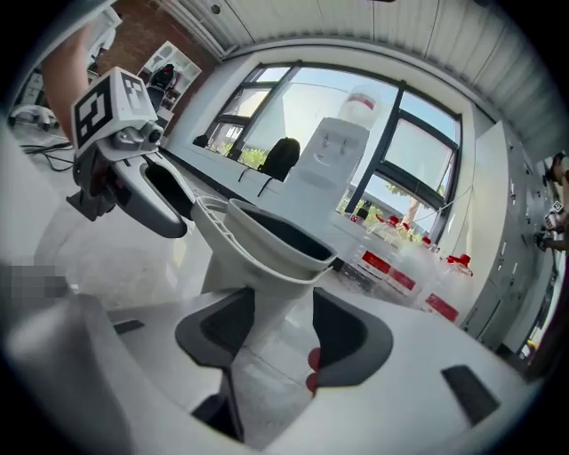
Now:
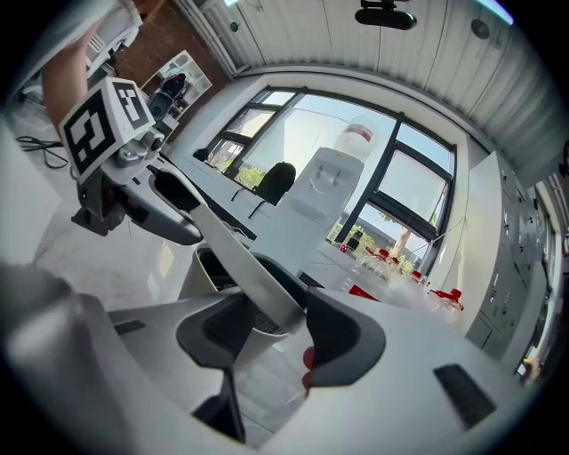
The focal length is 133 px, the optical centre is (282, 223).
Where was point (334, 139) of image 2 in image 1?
[337, 109]
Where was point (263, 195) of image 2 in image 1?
[269, 173]
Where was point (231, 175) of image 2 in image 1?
[234, 157]
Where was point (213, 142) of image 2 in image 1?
[211, 127]
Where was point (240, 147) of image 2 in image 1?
[239, 129]
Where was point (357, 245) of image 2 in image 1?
[367, 215]
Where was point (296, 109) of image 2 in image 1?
[293, 84]
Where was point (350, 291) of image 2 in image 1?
[363, 258]
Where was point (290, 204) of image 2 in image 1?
[299, 176]
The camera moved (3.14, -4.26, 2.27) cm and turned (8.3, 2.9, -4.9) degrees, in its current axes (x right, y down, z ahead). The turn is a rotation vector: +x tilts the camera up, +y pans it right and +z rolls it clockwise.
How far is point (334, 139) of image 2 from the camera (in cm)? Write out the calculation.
In image 1: (337, 109)
Lens distortion: too large to triangulate
Estimated depth ≈ 149.0 cm
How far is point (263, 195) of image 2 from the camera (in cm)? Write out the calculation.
In image 1: (269, 173)
Lens distortion: small
Without the rotation = (269, 173) rotated by (-8.3, -2.9, 4.9) degrees = (266, 193)
Shift in x = 266 - 263 = 3 px, too small to triangulate
Estimated depth ≈ 129.0 cm
